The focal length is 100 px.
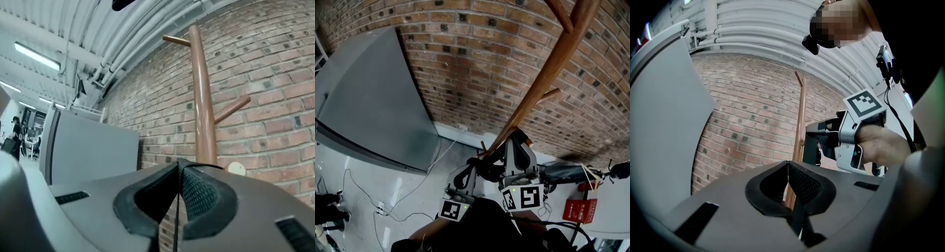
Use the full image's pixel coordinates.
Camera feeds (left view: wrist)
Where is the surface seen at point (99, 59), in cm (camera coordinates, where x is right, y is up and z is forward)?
(-120.9, 125.0, 167.2)

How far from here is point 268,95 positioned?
0.788 feet

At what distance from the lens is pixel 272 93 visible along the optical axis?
22.9 centimetres

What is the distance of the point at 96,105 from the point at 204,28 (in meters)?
3.55

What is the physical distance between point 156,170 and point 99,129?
547 mm

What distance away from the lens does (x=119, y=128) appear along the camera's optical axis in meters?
0.63

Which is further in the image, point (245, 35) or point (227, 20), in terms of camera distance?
point (227, 20)

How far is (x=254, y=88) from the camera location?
0.930 feet

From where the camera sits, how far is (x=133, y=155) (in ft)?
2.25

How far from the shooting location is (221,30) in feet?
1.41

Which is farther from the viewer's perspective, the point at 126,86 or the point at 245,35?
the point at 126,86

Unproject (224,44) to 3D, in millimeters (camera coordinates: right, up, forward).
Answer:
(386, 485, 410)

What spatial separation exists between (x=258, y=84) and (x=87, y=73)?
310.3 cm

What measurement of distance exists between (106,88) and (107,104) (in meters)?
0.64

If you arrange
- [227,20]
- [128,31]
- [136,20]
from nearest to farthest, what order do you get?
[227,20] → [136,20] → [128,31]

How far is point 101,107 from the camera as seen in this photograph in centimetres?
260.5

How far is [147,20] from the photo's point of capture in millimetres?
883
